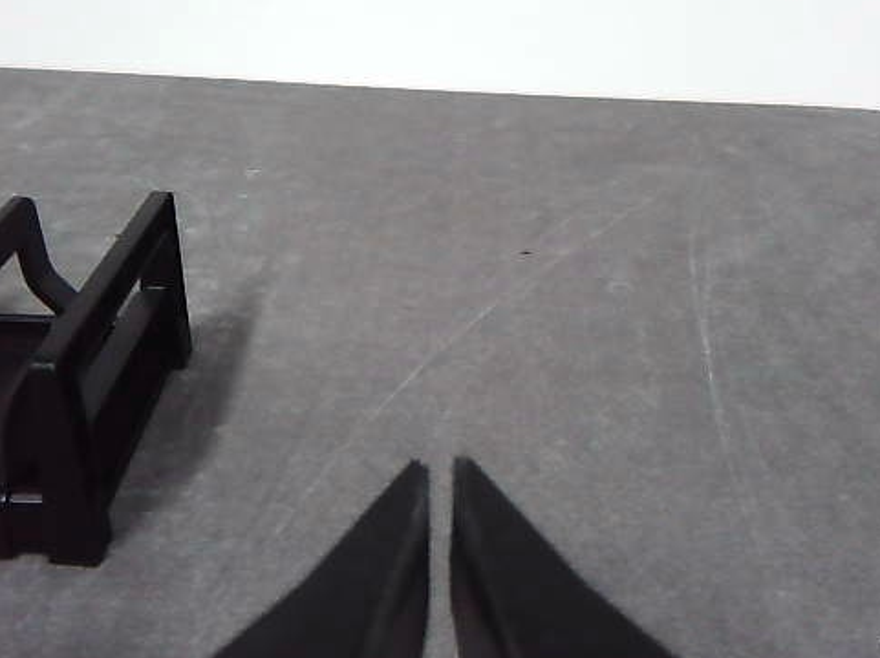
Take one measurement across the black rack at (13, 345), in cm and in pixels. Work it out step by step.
Actual span ≈ 13.0 cm
Opposite edges: (12, 554), (14, 197)
Span in the image = √((14 − 12)² + (554 − 197)²) = 357 px
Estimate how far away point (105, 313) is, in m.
0.26
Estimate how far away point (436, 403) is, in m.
0.34
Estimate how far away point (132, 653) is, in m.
0.24
